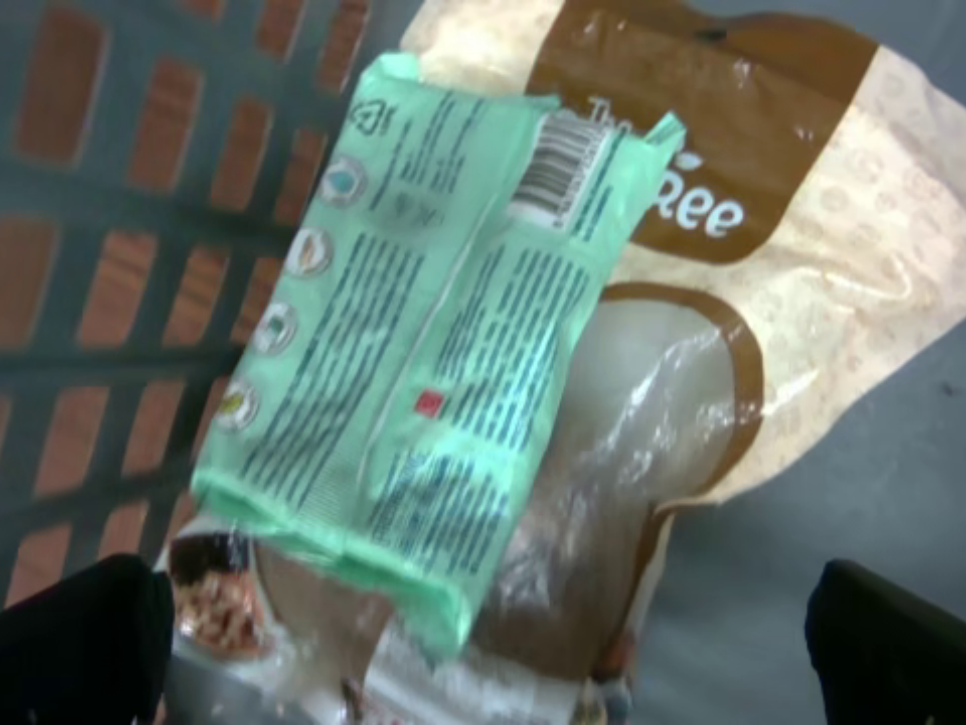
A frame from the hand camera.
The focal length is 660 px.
Question: If the arm picks up objects in order from the left of the image to the right, which does it grab first, the cream-and-brown pouch @ (832,224) or the mint-green packet @ (431,343)?
Answer: the mint-green packet

Question: In the camera image, which one lacks the other on its right side: the cream-and-brown pouch @ (832,224) or the mint-green packet @ (431,343)?
Answer: the cream-and-brown pouch

